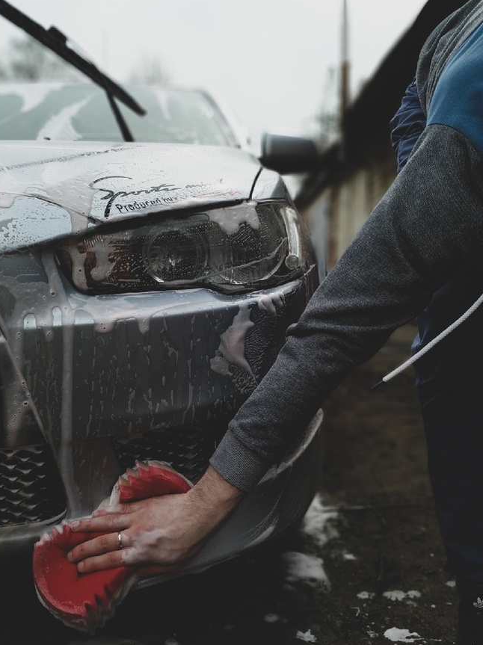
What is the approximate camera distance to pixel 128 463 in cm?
122

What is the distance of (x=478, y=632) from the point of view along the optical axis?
1271mm

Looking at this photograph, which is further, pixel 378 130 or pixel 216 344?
pixel 378 130

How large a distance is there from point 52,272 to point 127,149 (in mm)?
486

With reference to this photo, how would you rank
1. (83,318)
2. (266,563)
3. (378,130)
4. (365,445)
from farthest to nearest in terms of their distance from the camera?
(378,130) > (365,445) > (266,563) > (83,318)

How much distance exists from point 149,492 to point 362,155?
42.8ft

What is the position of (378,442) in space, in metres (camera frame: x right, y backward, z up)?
(0.61, -2.92, -0.54)

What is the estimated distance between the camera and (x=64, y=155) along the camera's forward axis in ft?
4.61

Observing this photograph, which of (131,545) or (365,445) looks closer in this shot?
(131,545)

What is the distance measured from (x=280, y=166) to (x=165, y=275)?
1266mm

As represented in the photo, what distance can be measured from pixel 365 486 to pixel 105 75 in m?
1.67

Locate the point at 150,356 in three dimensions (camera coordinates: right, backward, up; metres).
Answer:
(-0.16, -1.17, -0.06)

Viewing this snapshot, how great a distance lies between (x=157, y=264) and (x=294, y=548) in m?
1.06

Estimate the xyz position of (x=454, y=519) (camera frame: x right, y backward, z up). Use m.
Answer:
(0.43, -1.31, -0.39)

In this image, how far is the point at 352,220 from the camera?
14.9m

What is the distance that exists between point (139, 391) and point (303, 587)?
0.82 meters

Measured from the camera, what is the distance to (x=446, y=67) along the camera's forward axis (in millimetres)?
1023

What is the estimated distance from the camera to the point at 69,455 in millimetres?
1168

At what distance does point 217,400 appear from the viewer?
1.22 metres

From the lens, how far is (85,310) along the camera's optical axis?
1.14 m

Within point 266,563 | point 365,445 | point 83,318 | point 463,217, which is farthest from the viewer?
point 365,445

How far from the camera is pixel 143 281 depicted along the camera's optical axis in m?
1.22

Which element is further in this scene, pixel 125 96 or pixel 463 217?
pixel 125 96
